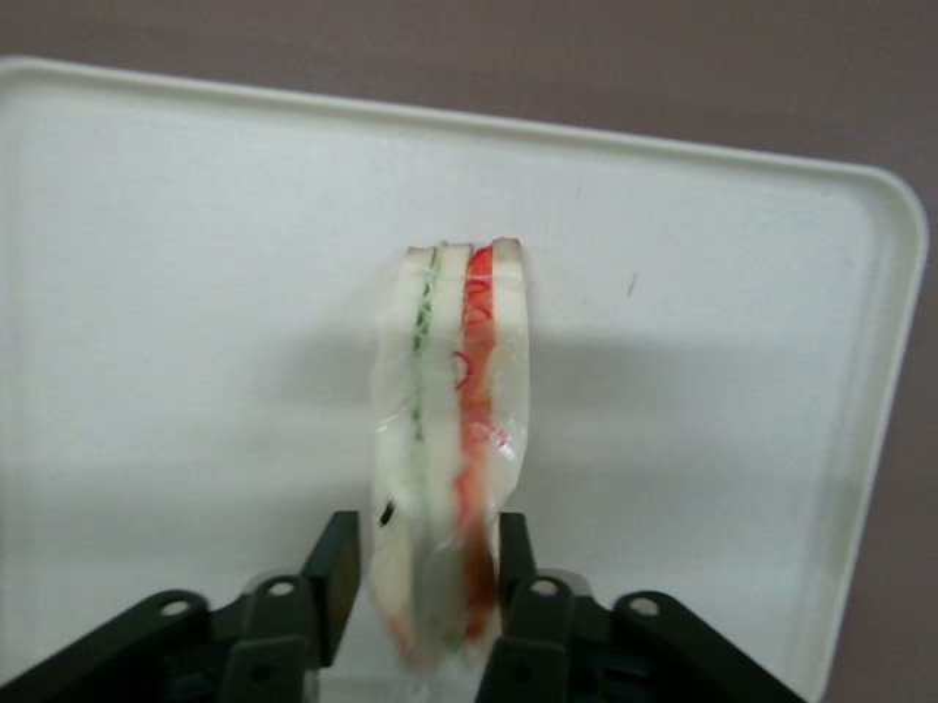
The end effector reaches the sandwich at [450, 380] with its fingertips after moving 0.5 cm right, 4.3 cm up and 2.1 cm forward.
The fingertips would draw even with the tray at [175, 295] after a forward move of 7.4 cm.
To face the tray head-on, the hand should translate 10.6 cm left and 6.7 cm up.
